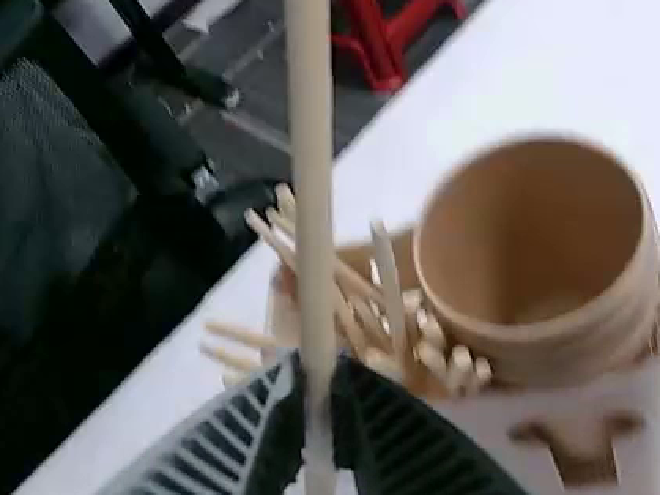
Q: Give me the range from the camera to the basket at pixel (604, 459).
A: 26.3 centimeters from the camera.
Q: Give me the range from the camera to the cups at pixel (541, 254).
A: 25.2 centimeters from the camera.
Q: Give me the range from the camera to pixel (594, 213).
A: 22.7 centimeters from the camera.
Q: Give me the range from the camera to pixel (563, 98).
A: 45.0 centimeters from the camera.
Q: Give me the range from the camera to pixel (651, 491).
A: 29.1 centimeters from the camera.
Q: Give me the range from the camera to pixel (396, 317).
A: 21.8 centimeters from the camera.
